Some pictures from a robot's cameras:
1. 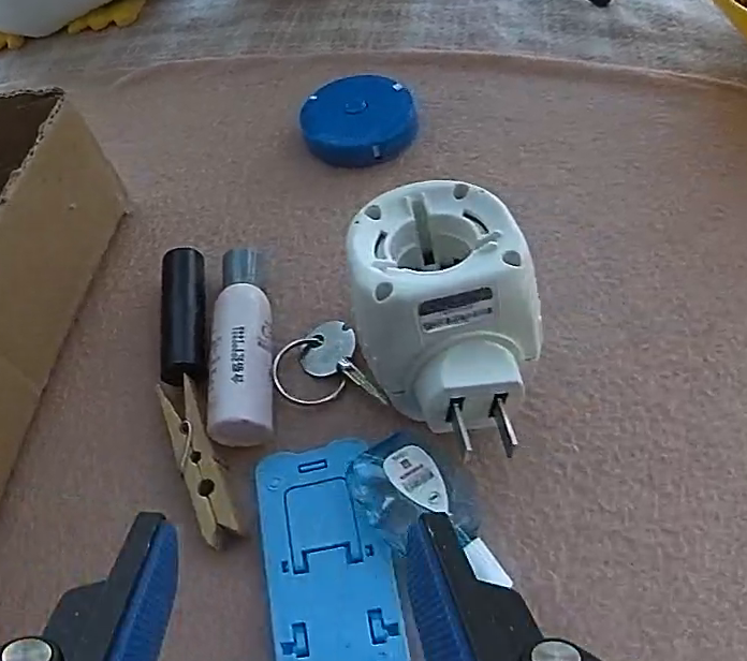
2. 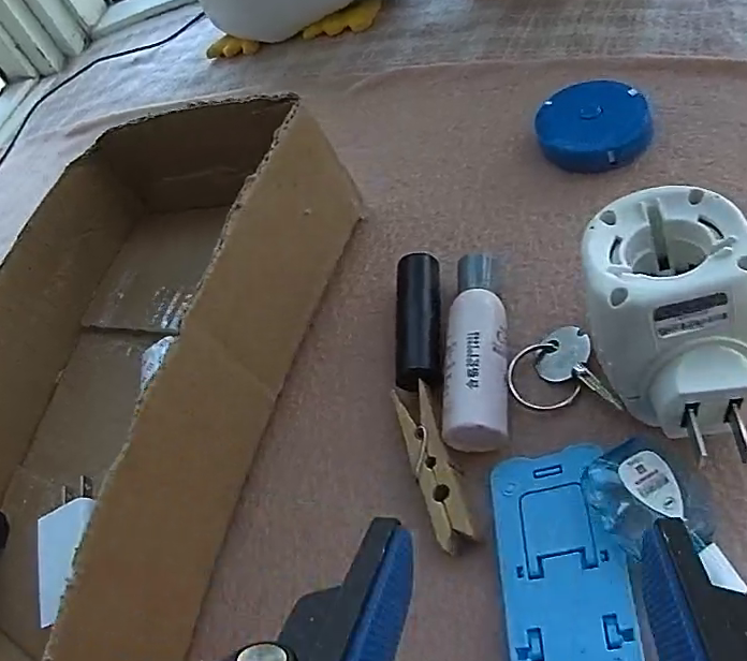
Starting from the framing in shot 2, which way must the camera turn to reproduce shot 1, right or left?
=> Right
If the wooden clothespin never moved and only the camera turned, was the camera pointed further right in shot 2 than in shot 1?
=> No
